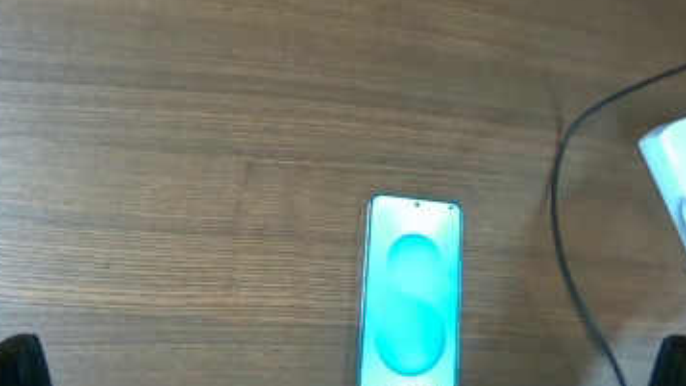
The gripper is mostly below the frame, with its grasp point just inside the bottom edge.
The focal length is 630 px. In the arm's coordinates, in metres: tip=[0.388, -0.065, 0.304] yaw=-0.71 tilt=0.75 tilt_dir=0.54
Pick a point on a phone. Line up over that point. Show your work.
Phone: at (414, 242)
Spot straight below the gripper: (209, 320)
Gap right in the picture ≈ 0.135 m
Gap up in the picture ≈ 0.054 m
Picture right, in the arm's axes = (cos(yaw), sin(yaw)) = (cos(-0.71), sin(-0.71)) = (0.758, -0.652)
Picture up, in the arm's axes = (-sin(yaw), cos(yaw)) = (0.652, 0.758)
Move = gap right * picture right + gap up * picture up = 0.135 * (0.758, -0.652) + 0.054 * (0.652, 0.758) = (0.138, -0.047) m
Target = tip + move = (0.388, -0.065) + (0.138, -0.047) = (0.526, -0.112) m
Length of the move = sqrt(0.138^2 + (-0.047)^2) = 0.146 m
Lined up before moving (within 0.02 m)? 0.146 >= 0.02, so no
